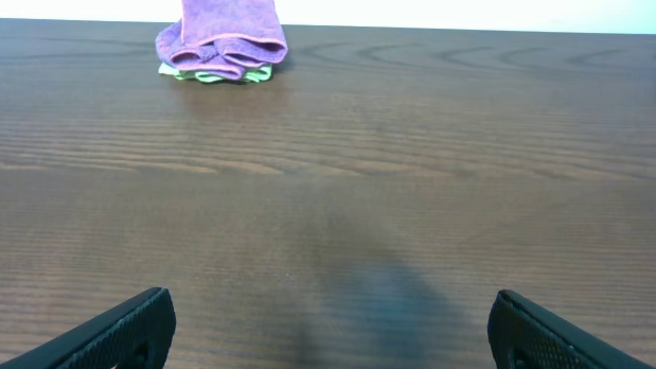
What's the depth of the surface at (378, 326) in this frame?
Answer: Approx. 22.3 cm
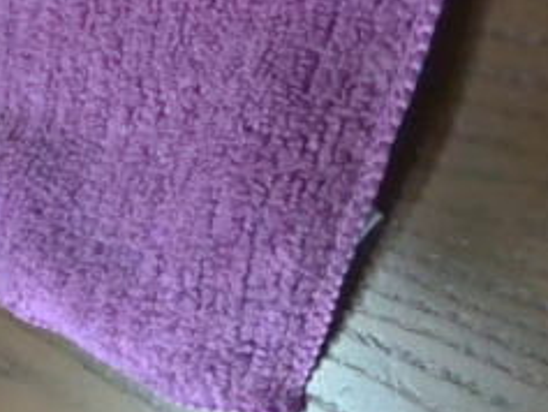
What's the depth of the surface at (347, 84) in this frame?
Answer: Approx. 13.0 cm
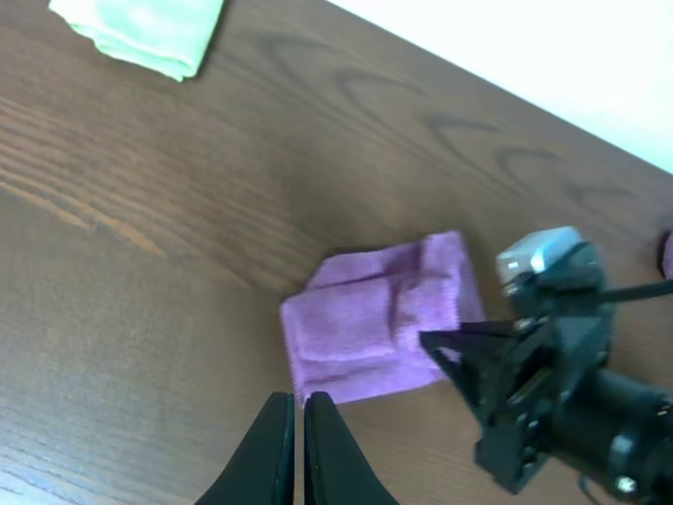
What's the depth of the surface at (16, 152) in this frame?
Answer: Approx. 33.1 cm
